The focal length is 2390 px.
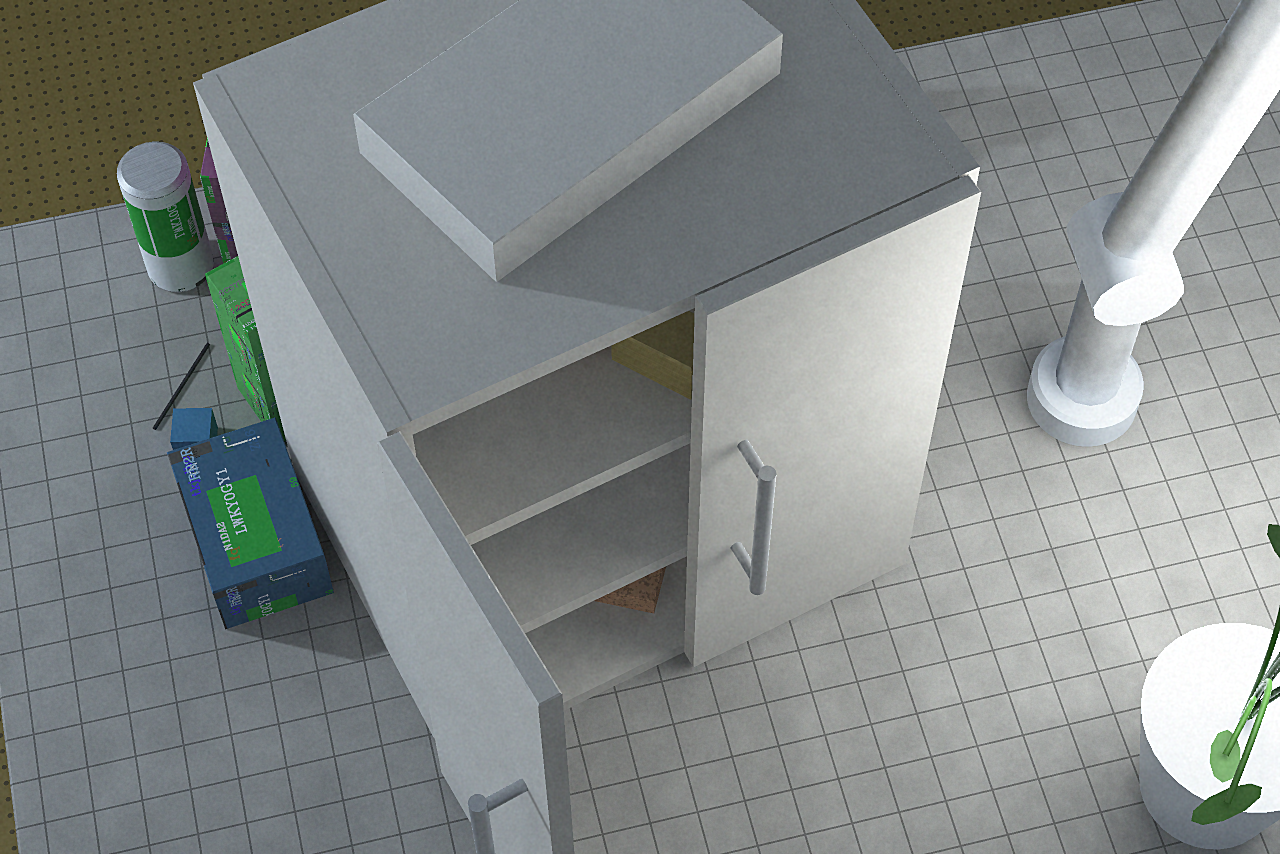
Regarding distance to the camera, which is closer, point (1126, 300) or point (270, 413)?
point (1126, 300)

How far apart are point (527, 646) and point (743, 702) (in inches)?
20.40

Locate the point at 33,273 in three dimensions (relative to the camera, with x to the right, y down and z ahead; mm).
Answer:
(-483, -122, 1903)

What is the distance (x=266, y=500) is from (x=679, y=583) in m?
0.306

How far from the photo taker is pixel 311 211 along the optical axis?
1357mm

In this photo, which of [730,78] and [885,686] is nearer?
[730,78]

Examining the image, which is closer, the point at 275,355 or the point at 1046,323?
the point at 275,355

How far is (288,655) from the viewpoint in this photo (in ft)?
5.687

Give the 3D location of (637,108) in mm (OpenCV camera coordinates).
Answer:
(-1, -179, 1347)

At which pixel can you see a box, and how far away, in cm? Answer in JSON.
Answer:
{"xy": [559, 113], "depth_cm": 134.5}

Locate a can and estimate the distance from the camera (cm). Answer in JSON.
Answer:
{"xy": [165, 216], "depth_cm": 180.1}

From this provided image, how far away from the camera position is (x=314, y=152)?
137.8 centimetres

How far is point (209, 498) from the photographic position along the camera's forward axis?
1729mm

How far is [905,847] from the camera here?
1658 mm

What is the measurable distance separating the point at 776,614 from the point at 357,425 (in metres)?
0.453

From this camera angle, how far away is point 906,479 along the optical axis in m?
1.642

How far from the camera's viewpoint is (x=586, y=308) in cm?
132.4

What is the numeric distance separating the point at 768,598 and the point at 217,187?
50.6 centimetres

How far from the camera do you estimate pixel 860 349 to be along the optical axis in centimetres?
144.9
